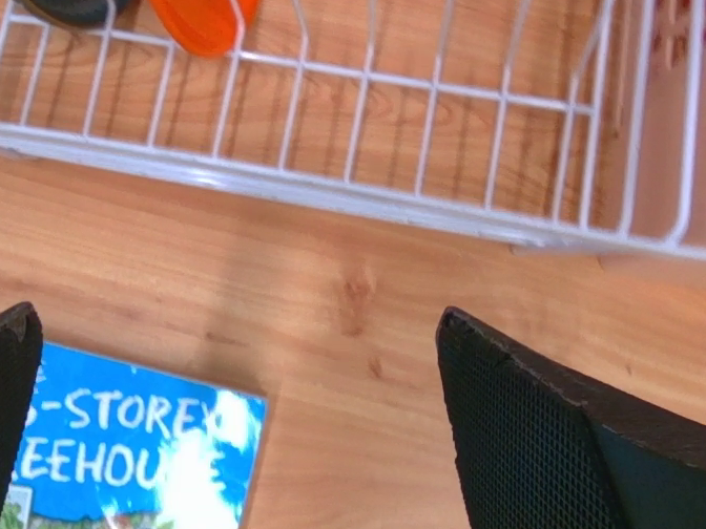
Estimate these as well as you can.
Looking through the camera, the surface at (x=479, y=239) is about 32.8cm away.
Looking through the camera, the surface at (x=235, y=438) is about 27.8cm away.
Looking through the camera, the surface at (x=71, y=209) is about 30.7cm away.
